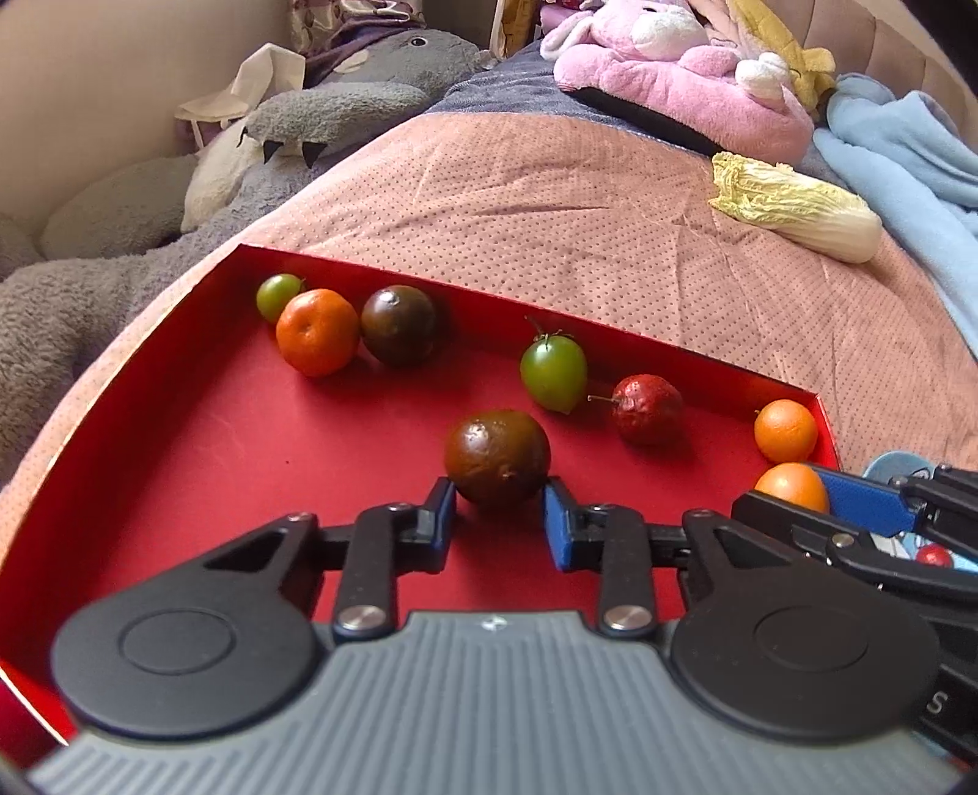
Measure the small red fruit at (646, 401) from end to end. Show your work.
Physical size ≈ 3.2 cm
Endpoints: (646, 374), (646, 444)
Apparent size = 444 - 374 = 70 px
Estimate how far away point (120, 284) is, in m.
0.488
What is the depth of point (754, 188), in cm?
37.9
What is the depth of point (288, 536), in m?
0.087
